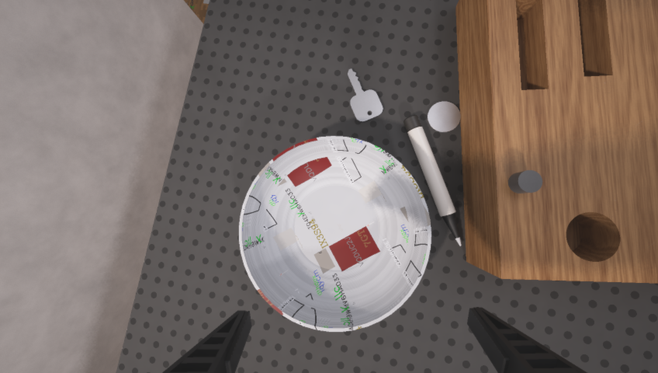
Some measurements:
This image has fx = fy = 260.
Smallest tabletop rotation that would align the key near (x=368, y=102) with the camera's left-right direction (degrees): 68
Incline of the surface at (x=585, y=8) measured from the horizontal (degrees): 90
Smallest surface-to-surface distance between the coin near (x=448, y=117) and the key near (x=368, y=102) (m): 0.036
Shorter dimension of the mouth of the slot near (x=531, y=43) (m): 0.015
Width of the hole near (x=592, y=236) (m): 0.028
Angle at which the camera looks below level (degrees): 82
